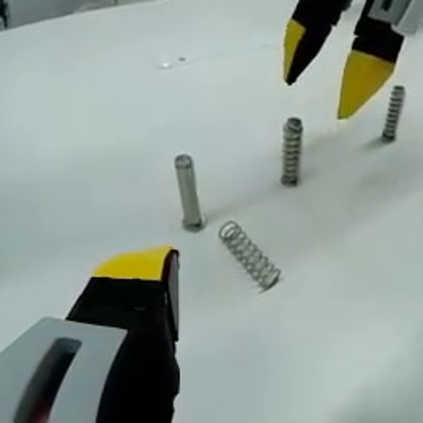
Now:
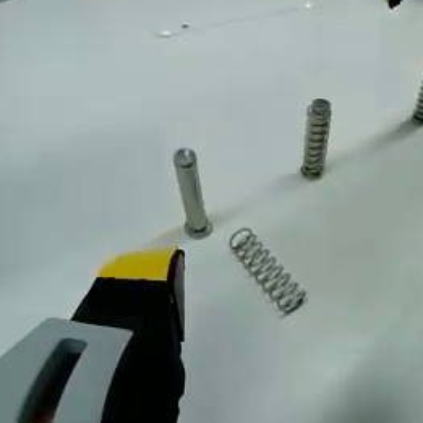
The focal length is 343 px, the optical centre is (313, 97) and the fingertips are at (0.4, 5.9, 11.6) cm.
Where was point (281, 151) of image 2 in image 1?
[263, 163]
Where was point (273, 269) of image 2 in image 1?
[255, 256]
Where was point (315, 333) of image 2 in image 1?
[303, 322]
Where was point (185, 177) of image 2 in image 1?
[184, 178]
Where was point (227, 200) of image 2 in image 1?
[219, 202]
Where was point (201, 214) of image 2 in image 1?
[197, 212]
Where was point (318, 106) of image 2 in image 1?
[292, 123]
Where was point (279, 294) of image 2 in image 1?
[260, 274]
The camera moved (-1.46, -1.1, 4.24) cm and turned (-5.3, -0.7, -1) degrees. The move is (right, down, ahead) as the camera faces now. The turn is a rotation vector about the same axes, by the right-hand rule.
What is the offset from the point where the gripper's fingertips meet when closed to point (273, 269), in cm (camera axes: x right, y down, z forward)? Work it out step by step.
Match in image 1: (255, 256)
Lens distortion: noticeable, but triangulation still works here
Without the rotation = (255, 256) rotated by (5.3, 0.7, 1) degrees = (259, 218)
Shift in y = 218 - 269 = -51 px
Pixels from centre = 218 - 97 = 121 px
Depth = (focal length * move down - pixels from centre * move ahead) / shift = (343 * (-1.1) - 121 * 4.24) / (-51) = (-377.3 - 513.04) / (-51) = -890.34 / (-51) = 17.5 cm
Right of the camera ~ -2.3 cm
Down from the camera ~ 9.7 cm
From the fingertips = (right, down, depth) - fingertips = (-2.3, 9.7, 17.5) - (0.4, 5.9, 11.6) = (-2.7, 3.8, 5.9) cm
If I closed now, would that point be between the fingertips? no
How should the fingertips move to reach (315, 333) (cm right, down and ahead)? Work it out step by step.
Match in image 1: (303, 322)
Lens distortion: too large to triangulate
Depth by eye ~ 13.9 cm
Right of the camera ~ 0.1 cm
Down from the camera ~ 11.5 cm
From the fingertips = (right, down, depth) - fingertips = (0.1, 11.5, 13.9) - (0.4, 5.9, 11.6) = (-0.3, 5.6, 2.3) cm
If I closed now, would that point be between the fingertips? no
